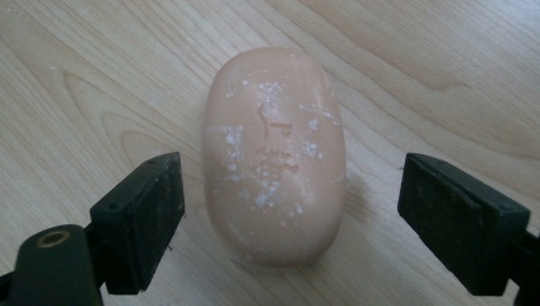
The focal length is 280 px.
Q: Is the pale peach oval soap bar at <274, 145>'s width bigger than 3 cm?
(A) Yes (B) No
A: A
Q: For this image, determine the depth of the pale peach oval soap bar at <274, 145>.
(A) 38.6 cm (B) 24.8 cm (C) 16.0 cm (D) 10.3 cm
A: D
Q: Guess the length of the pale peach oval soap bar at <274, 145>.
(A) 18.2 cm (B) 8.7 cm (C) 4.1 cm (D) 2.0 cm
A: B
